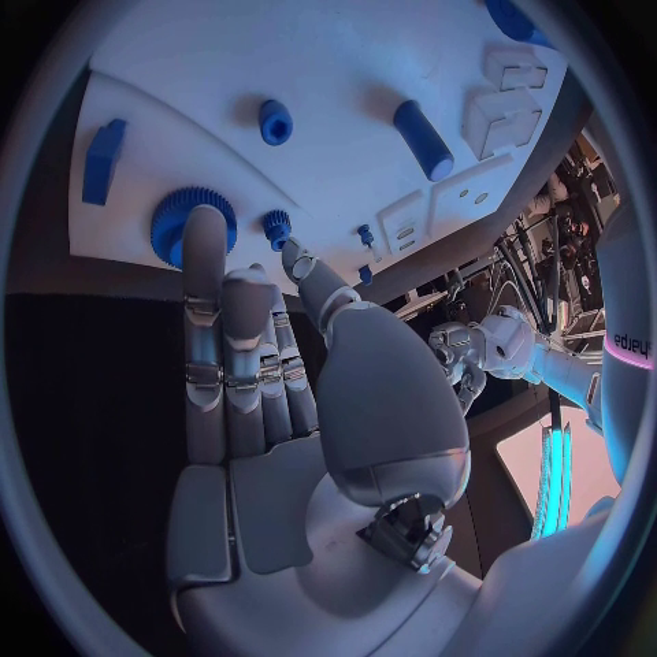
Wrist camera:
estimated depth of the surface at (466,184) ... 11.7 centimetres
the surface at (444,185) distance to camera ... 11.9 centimetres
the surface at (437,251) / the surface at (466,184) distance ... 19.7 centimetres
range to the surface at (437,251) ... 29.4 centimetres
the surface at (307,141) distance from viewpoint ... 6.8 centimetres
distance from camera to the surface at (403,181) ... 10.9 centimetres
